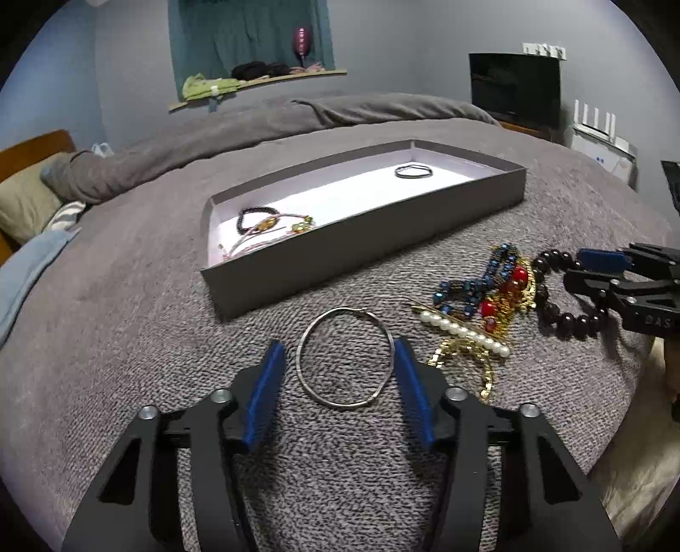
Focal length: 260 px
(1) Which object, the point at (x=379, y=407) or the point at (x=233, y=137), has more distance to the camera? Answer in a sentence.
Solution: I'd go with the point at (x=233, y=137).
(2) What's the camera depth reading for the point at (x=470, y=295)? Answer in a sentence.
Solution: It's about 134 millimetres away.
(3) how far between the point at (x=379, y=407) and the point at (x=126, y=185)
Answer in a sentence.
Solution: I'd say 1002 millimetres.
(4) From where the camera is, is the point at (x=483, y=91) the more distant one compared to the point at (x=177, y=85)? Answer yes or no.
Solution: No.
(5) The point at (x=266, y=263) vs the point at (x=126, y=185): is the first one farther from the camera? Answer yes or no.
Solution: No.
